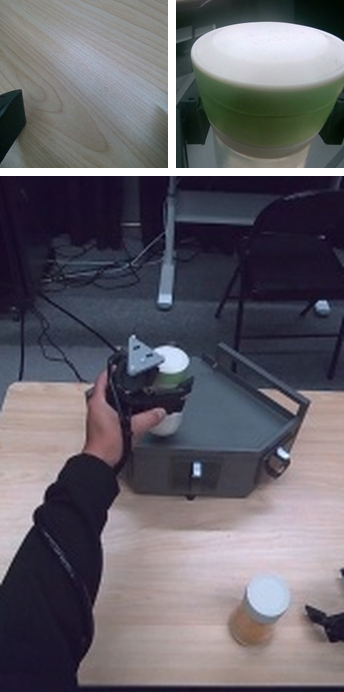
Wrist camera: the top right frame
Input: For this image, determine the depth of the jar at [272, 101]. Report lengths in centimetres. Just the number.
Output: 5.2
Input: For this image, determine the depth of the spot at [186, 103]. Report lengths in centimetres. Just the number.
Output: 7.6
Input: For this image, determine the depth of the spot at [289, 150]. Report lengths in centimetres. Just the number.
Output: 7.3
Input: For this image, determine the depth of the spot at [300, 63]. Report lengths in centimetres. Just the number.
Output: 5.7
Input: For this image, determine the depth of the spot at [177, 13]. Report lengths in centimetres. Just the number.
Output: 200.5
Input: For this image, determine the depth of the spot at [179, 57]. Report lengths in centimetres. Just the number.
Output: 199.1
